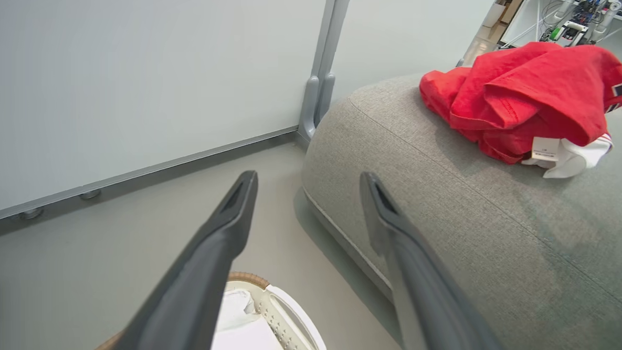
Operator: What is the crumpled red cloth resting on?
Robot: It is lying on a grey upholstered seat.
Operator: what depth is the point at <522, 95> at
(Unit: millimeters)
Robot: 281mm
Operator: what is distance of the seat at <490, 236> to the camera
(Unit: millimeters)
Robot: 306mm
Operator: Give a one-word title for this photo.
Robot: Laundry
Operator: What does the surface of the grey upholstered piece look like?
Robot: It has a fine, speckled woven texture with a seam running across it.
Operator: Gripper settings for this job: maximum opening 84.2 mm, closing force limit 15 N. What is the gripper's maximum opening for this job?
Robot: 84.2 mm
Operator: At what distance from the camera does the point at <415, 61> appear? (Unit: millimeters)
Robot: 1007mm
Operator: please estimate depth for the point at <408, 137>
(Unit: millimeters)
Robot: 373mm
